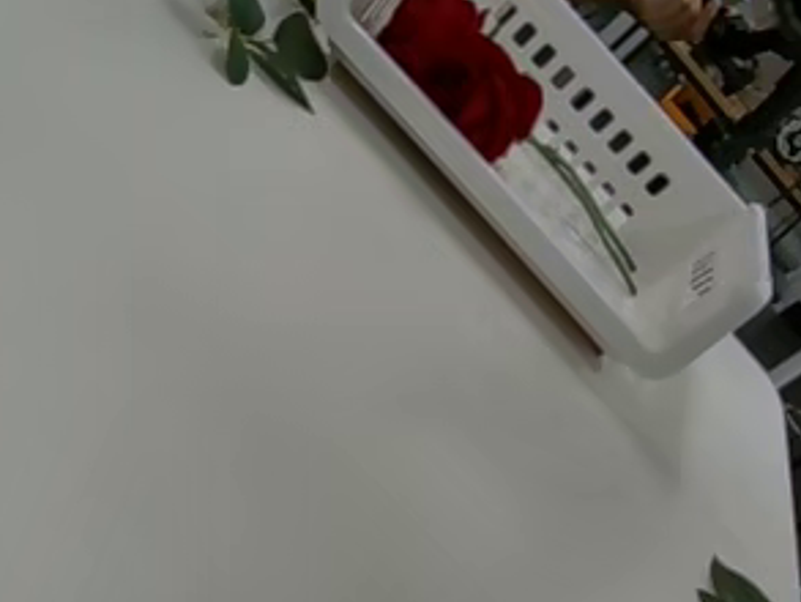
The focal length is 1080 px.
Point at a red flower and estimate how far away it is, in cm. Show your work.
Position in the image: (436, 36)
Edges: (405, 1), (528, 136)
Size in the image = √((528 − 405)² + (136 − 1)²) = 183 px
Physical size ≈ 13.7 cm
Distance = focal length × physical size ÷ size in the image = 1080 × 13.7 ÷ 183 = 80.9 cm
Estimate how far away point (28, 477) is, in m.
0.347
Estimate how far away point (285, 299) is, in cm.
52.6
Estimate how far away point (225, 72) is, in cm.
63.8
